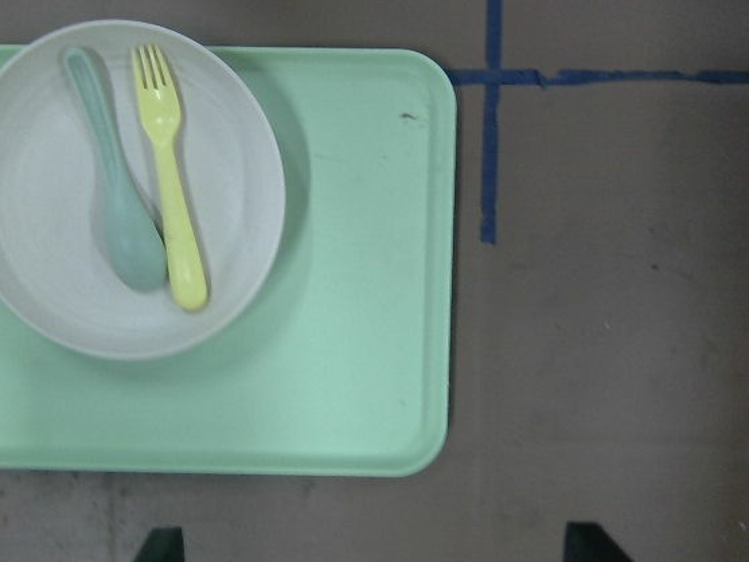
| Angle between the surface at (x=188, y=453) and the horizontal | 1 deg |
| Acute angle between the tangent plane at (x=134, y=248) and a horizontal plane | 4 deg |
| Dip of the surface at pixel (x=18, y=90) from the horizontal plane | 57 deg |
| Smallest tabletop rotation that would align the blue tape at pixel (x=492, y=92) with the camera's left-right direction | 89 deg |
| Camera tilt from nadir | 5 deg |
